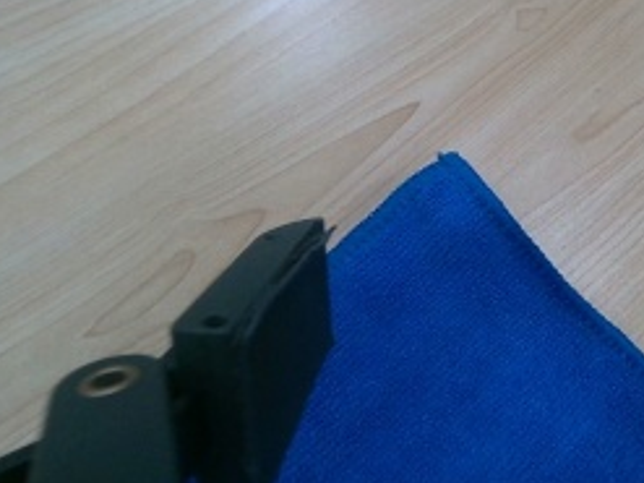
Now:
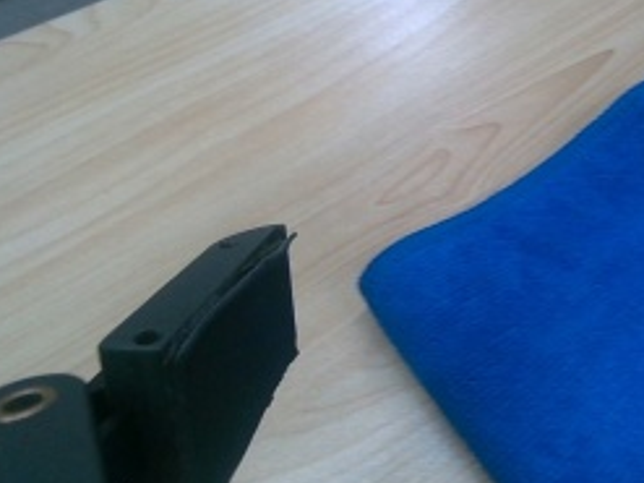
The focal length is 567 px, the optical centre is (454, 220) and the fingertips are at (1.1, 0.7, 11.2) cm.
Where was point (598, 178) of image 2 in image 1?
[369, 296]
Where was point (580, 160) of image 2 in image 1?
[347, 272]
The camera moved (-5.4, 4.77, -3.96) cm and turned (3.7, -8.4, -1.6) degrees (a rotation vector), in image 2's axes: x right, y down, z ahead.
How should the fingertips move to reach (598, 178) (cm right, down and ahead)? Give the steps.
In image 1: (369, 296)
Lens distortion: small
Without the rotation = (369, 296) rotated by (-3.7, 8.4, 1.6) degrees = (450, 331)
Disparity in y = 331 - 178 = 153 px
Pixels from centre = 331 - 220 = 111 px
Depth = (focal length * move down - pixels from centre * move ahead) / disparity = (567 * 4.77 - 111 * (-3.96)) / 153 = (2704.59 - (-439.56)) / 153 = 3144.15 / 153 = 20.6 cm
Right of the camera = (x - centre x) * depth / focal length = (598 - 454) * 20.6 / 567 = 5.2 cm
Down from the camera = (y - centre y) * depth / focal length = (178 - 220) * 20.6 / 567 = -1.5 cm
Offset = (right, down, depth) - fingertips = (5.2, -1.5, 20.6) - (1.1, 0.7, 11.2) = (4.1, -2.2, 9.4) cm
Between the fingers? no
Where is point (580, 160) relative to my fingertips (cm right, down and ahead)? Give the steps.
In image 1: (347, 272)
Lens distortion: small
Without the rotation = (347, 272) rotated by (-3.7, 8.4, 1.6) degrees = (429, 306)
Disparity in x = 429 - 580 = -151 px
Pixels from centre = 429 - 454 = -25 px
Depth = (focal length * move right - pixels from centre * move ahead) / disparity = (567 * (-5.4) - (-25) * (-3.96)) / (-151) = (-3061.8 - 99) / (-151) = -3160.8 / (-151) = 20.9 cm
Right of the camera = (x - centre x) * depth / focal length = (580 - 454) * 20.9 / 567 = 4.6 cm
Down from the camera = (y - centre y) * depth / focal length = (160 - 220) * 20.9 / 567 = -2.2 cm
Offset = (right, down, depth) - fingertips = (4.6, -2.2, 20.9) - (1.1, 0.7, 11.2) = (3.5, -2.9, 9.7) cm
Between the fingers? no
